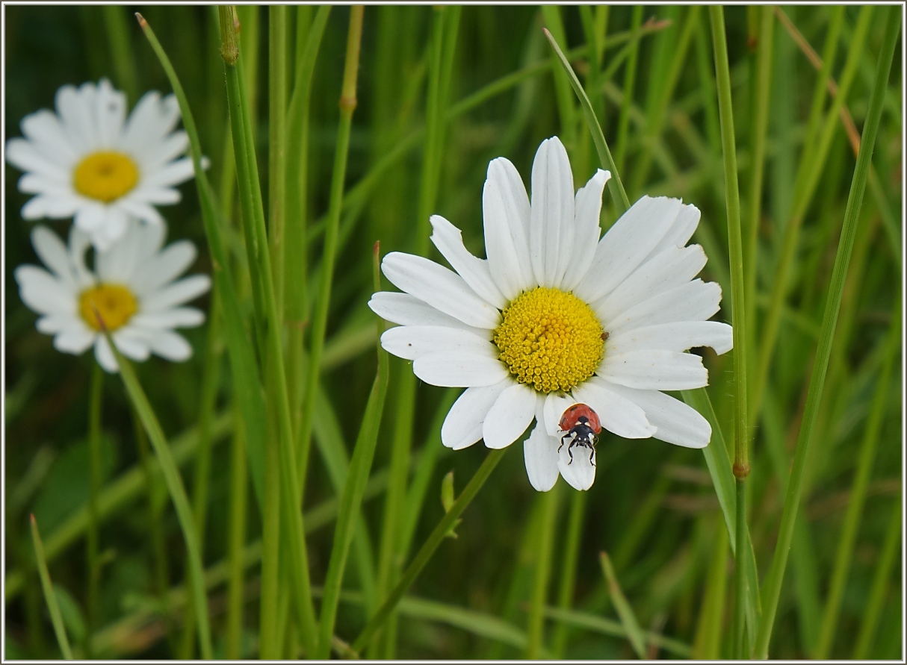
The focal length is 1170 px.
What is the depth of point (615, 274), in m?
0.150
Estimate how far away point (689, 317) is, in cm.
14.4
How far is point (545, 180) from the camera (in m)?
0.149
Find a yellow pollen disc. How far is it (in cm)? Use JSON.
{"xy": [550, 339], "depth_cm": 14.9}
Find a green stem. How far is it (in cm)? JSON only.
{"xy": [827, 335], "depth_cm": 14.3}
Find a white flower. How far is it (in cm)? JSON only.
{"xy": [559, 319], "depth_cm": 15.1}
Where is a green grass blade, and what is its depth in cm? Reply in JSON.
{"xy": [737, 318], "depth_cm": 14.2}
